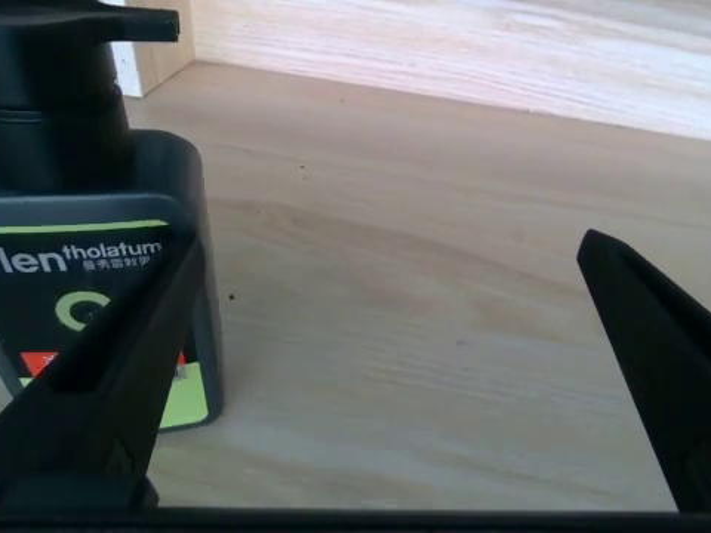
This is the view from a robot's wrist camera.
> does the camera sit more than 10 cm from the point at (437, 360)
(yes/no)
yes
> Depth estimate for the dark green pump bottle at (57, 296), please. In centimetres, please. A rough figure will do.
It's 12 cm away.
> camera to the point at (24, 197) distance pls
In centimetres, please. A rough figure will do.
It's about 10 cm away.
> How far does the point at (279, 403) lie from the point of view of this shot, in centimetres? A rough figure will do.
Approximately 19 cm.
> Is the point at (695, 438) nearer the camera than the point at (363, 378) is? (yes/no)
yes
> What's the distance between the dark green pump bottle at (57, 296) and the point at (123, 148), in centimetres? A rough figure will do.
~4 cm
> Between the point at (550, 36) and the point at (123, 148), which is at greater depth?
The point at (550, 36), it's more distant.
